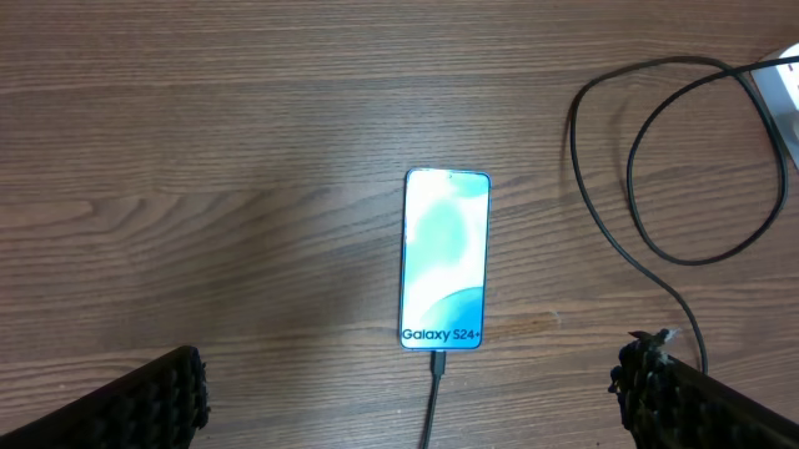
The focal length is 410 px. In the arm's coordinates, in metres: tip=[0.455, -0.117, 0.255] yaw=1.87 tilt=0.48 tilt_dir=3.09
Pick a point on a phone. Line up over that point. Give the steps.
Phone: pixel (447, 200)
Where the gripper would land: (346, 261)
Gap right in the picture ≈ 0.086 m
Gap up in the picture ≈ 0.054 m
Picture right, in the arm's axes = (cos(yaw), sin(yaw)) = (cos(1.87), sin(1.87)) = (-0.295, 0.956)
Picture up, in the arm's axes = (-sin(yaw), cos(yaw)) = (-0.956, -0.295)
Move = gap right × picture right + gap up × picture up = 0.086 × (-0.295, 0.956) + 0.054 × (-0.956, -0.295) = (-0.077, 0.066) m
Goal = tip + move = (0.455, -0.117) + (-0.077, 0.066) = (0.378, -0.051) m
Distance to move = √((-0.077)² + 0.066²) = 0.101 m
Already lined up (within 0.02 m)? 0.101 ≥ 0.02, so no
